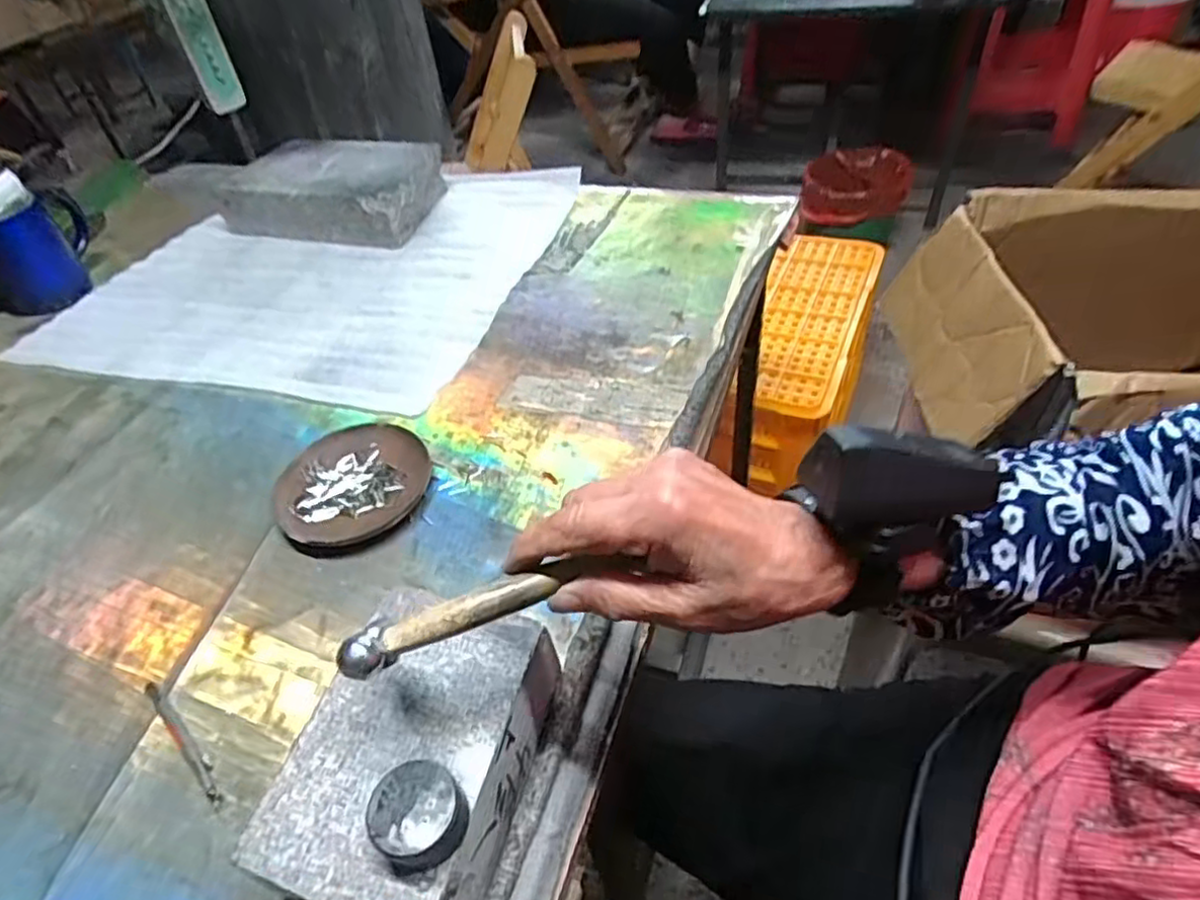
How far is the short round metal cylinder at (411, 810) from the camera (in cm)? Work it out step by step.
Edge pixels: (418, 759), (418, 873)
Physical size across the line of sight: about 4.8 cm
Apparent size = 873 - 759 = 114 px
Focal length: about 680 px
Depth = focal length * physical size / apparent size = 680 * 4.8 / 114 = 28.6 cm
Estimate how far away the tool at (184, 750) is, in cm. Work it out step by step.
Edge pixels: (149, 682), (222, 805)
Physical size across the line of sight: about 8.3 cm
Apparent size = sqrt((222 - 149)^2 + (805 - 682)^2) = 143 px
Depth = focal length * physical size / apparent size = 680 * 8.3 / 143 = 39.5 cm
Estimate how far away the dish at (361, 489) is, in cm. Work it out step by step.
Edge pixels: (273, 489), (428, 488)
Physical size across the line of sight: about 11.6 cm
Apparent size = sqrt((428 - 273)^2 + (489 - 488)^2) = 155 px
Depth = focal length * physical size / apparent size = 680 * 11.6 / 155 = 50.9 cm
